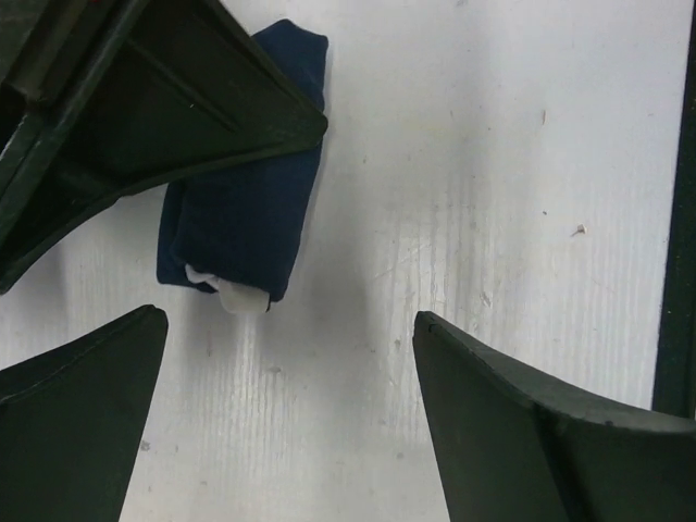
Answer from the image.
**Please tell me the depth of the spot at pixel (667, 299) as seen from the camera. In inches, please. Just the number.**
8.4

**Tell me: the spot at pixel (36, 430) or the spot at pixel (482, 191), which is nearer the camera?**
spot at pixel (36, 430)

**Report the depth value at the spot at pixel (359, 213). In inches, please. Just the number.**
8.0

